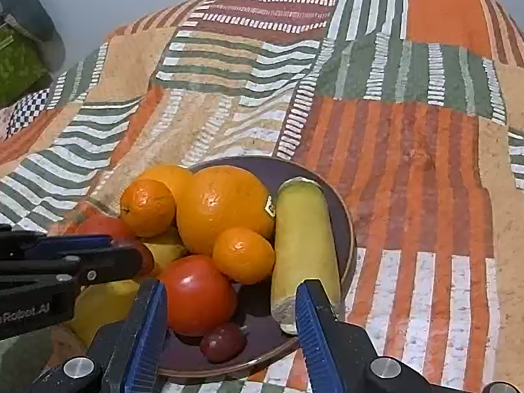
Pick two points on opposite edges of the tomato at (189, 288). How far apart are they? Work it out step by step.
True span ≈ 4.5 cm
Endpoints: (173, 262), (214, 328)
Span in pixels = √((214 - 173)² + (328 - 262)²) = 78 px
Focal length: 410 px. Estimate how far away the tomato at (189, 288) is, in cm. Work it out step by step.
Distance from the camera = focal length × true span / span in pixels = 410 × 4.5 / 78 = 23.7 cm
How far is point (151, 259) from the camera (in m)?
0.239
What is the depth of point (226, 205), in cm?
24.9
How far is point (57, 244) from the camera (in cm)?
21.1
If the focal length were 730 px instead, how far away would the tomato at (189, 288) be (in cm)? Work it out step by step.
Distance from the camera = focal length × true span / span in pixels = 730 × 4.5 / 78 = 42.1 cm
